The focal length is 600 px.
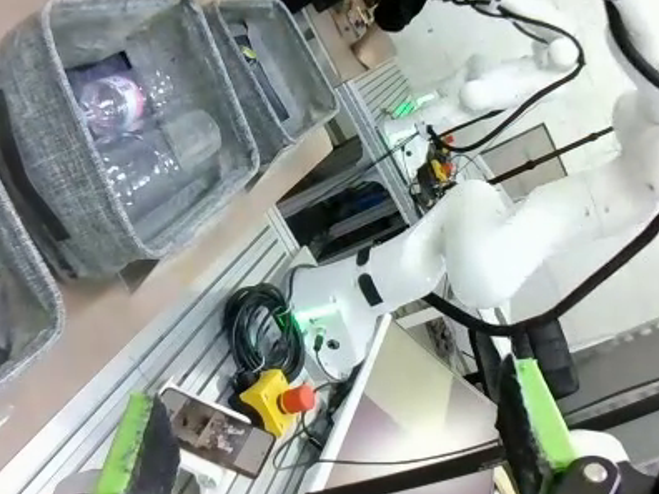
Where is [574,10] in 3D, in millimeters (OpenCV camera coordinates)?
(1358, -1283, 2943)

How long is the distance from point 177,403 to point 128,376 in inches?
2.59

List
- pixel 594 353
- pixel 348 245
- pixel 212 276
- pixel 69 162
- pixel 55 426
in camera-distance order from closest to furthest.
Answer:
pixel 69 162 < pixel 55 426 < pixel 212 276 < pixel 348 245 < pixel 594 353

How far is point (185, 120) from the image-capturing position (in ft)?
2.195

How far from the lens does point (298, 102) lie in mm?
1017

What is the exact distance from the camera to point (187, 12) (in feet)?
2.039

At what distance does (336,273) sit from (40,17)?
70.3 centimetres

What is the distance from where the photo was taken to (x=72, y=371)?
448mm

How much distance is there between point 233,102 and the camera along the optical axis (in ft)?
2.162

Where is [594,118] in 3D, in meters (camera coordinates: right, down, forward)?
(1.509, -0.716, 3.139)

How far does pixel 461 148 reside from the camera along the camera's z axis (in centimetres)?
252.0

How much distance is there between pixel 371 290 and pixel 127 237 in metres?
0.597

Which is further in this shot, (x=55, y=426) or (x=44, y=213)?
(x=55, y=426)

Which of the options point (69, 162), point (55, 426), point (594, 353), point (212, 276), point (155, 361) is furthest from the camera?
point (594, 353)

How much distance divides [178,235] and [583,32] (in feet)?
10.299

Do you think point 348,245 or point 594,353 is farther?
point 594,353

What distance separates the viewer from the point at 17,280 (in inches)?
14.73

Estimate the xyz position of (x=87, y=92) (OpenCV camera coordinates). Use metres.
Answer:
(-0.245, -0.157, 0.563)

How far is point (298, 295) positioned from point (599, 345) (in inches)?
131.20

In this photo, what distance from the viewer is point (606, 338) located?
12.045 ft

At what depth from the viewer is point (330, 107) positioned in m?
1.007

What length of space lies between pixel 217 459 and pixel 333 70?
61.08 inches

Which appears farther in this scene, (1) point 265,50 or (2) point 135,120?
(1) point 265,50
